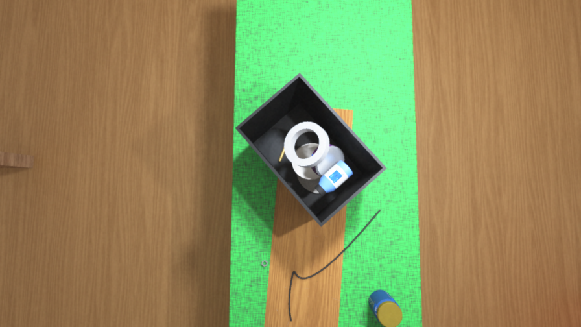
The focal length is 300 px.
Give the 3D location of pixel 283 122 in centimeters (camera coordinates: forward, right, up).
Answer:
(91.5, -2.1, 12.6)

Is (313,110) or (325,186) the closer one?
(325,186)

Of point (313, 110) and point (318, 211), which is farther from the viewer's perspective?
point (318, 211)

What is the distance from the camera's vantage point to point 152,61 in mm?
1709

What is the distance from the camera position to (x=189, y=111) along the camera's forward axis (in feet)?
5.499

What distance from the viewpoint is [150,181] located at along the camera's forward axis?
1646 millimetres

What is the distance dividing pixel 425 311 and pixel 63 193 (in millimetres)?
2040

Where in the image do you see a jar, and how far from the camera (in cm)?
(385, 309), 76.7 cm

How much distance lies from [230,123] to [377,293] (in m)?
1.165

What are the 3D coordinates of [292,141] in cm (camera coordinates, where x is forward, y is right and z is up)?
(75.3, 0.6, 5.5)

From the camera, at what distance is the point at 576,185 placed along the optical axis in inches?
62.25

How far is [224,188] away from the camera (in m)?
1.631

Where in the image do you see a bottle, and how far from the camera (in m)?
[333,178], 0.713 m

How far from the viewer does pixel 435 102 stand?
164.2 centimetres

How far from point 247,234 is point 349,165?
368mm

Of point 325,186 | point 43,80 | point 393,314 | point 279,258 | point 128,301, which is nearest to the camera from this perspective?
point 325,186

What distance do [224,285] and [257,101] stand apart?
3.576ft

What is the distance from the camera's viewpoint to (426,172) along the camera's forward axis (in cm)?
160.9

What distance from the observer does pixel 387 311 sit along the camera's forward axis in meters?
0.766
